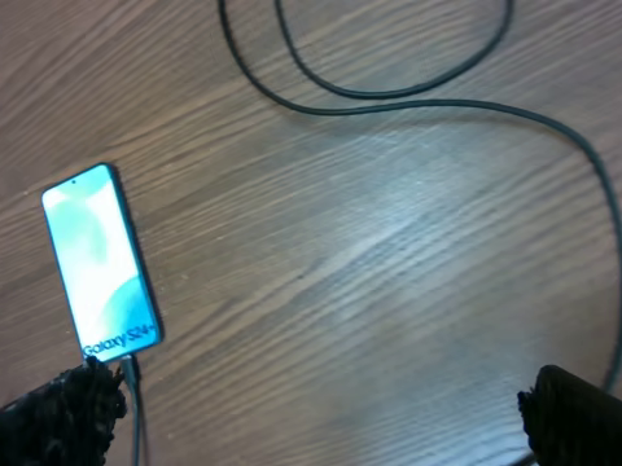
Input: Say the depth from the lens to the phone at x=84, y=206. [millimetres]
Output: 351 millimetres.
